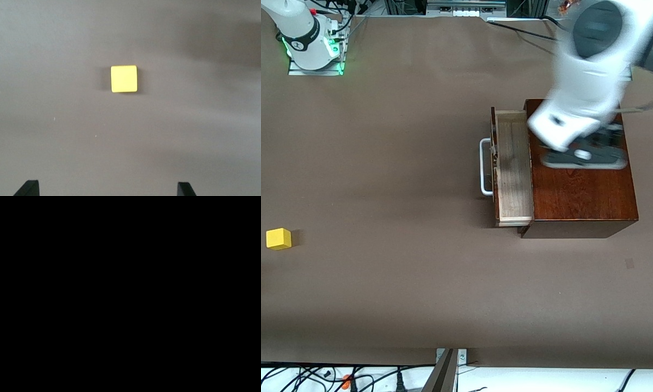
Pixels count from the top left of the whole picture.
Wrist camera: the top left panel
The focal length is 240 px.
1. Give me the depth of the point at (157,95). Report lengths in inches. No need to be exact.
About 20 inches from the camera.
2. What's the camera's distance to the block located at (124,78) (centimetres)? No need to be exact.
It's about 45 centimetres away.
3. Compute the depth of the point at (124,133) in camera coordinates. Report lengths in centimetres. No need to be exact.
Estimated at 52 centimetres.
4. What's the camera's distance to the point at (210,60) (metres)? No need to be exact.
Depth: 0.50 metres.
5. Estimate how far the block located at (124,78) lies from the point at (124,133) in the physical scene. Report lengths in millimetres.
About 133 millimetres apart.
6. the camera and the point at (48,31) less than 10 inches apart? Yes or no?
no
